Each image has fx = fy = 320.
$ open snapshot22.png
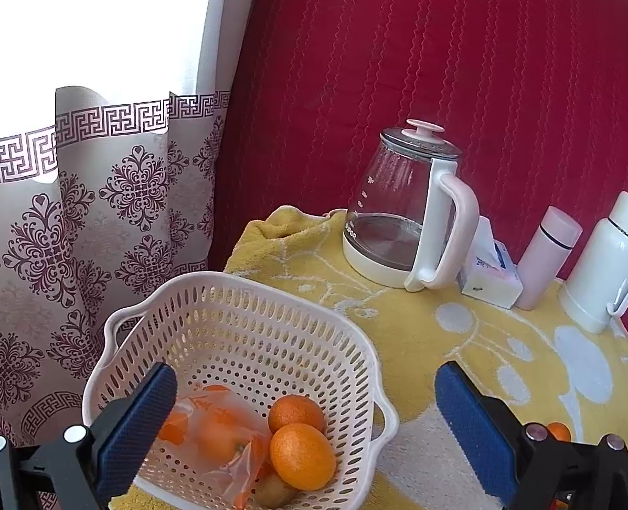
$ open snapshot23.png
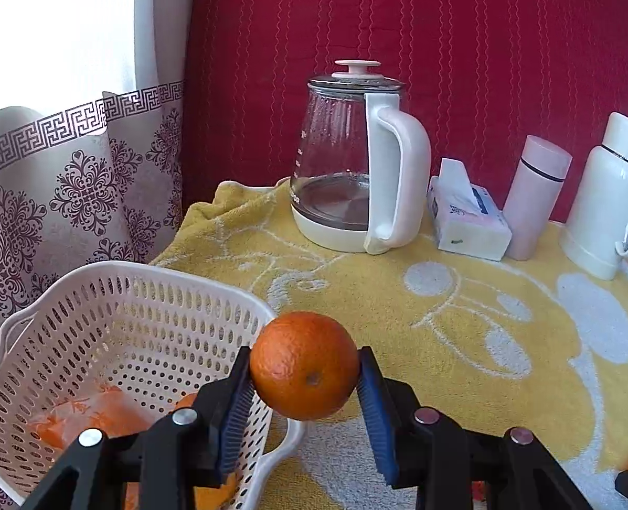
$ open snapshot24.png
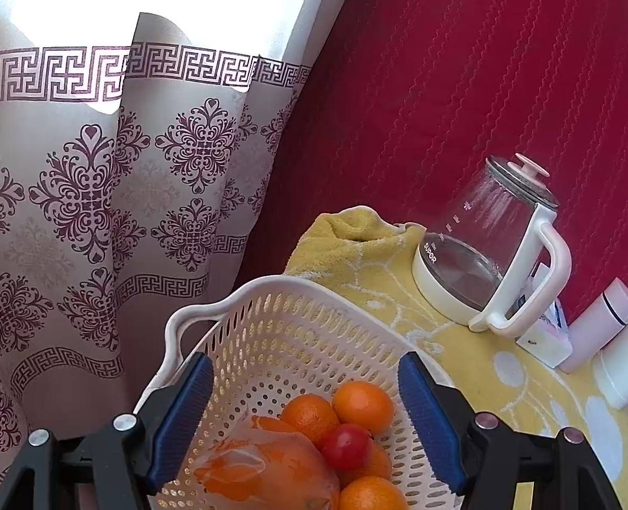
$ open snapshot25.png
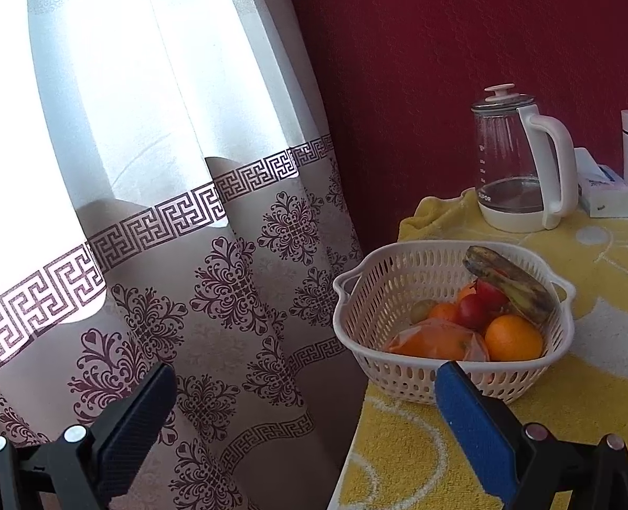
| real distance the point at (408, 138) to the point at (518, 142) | 52.7 centimetres |
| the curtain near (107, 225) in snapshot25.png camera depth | 34.5 centimetres |
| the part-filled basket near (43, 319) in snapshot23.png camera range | 14.9 centimetres |
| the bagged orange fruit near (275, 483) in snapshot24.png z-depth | 11.4 centimetres |
